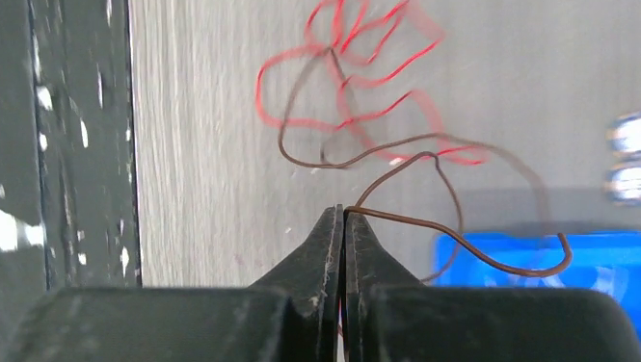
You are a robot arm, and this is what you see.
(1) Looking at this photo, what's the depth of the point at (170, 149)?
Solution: about 30.9 centimetres
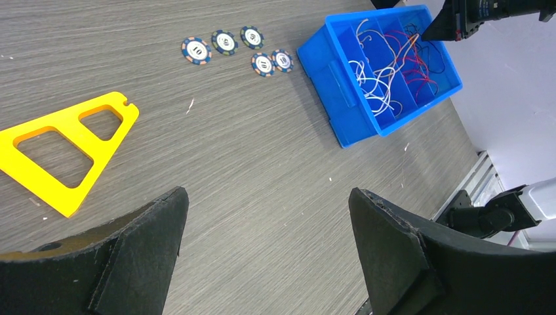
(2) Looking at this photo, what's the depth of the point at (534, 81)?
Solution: about 65.9 centimetres
